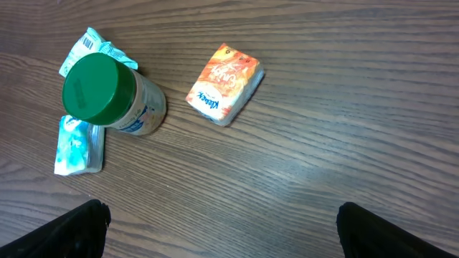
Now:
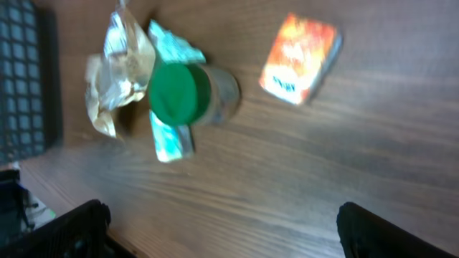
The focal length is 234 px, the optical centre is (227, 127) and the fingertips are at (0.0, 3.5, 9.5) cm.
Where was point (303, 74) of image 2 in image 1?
[226, 94]
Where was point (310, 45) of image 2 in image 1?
[236, 70]
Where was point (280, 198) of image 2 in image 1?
[188, 225]
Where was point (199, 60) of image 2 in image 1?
[131, 69]
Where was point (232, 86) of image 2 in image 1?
[160, 99]
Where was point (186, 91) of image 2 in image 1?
[107, 82]
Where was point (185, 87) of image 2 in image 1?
[107, 78]
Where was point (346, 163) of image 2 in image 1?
[257, 187]
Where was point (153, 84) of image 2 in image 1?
[74, 69]
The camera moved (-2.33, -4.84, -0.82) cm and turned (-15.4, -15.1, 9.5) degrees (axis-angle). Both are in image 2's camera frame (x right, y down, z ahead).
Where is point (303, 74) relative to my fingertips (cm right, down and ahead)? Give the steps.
Match in image 1: (226, 94)
Lens distortion: small
Corrected for the turn = (226, 94) rotated by (15.4, 15.1, -9.5) degrees = (280, 18)
Disparity in y = 18 - 74 = -56 px
Pixels from centre = 18 - 127 = -109 px
Depth = (focal length · move down - pixels from centre · move ahead) / disparity = (234 · (-4.84) - (-109) · (-0.82)) / (-56) = (-1132.56 - 89.38) / (-56) = -1221.94 / (-56) = 21.8 cm
Right of the camera = (x - centre x) · depth / focal length = (303 - 227) · 21.8 / 234 = 7.1 cm
Down from the camera = (y - centre y) · depth / focal length = (74 - 127) · 21.8 / 234 = -4.9 cm
From the fingertips = (right, down, depth) - fingertips = (7.1, -4.9, 21.8) - (0.0, 3.5, 9.5) = (7.1, -8.4, 12.3) cm
If I closed now, would that point be between the fingertips? no
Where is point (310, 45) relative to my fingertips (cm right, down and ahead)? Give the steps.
Match in image 1: (236, 70)
Lens distortion: small
Corrected for the turn = (236, 70) rotated by (15.4, 15.1, -9.5) degrees = (288, -14)
Disparity in y = -14 - 45 = -59 px
Pixels from centre = -14 - 127 = -141 px
Depth = (focal length · move down - pixels from centre · move ahead) / disparity = (234 · (-4.84) - (-141) · (-0.82)) / (-59) = (-1132.56 - 115.62) / (-59) = -1248.18 / (-59) = 21.2 cm
Right of the camera ≈ 7.6 cm
Down from the camera ≈ -7.6 cm
From the fingertips = (right, down, depth) - fingertips = (7.6, -7.6, 21.2) - (0.0, 3.5, 9.5) = (7.6, -11.1, 11.7) cm
If I closed now, would that point be between the fingertips? no
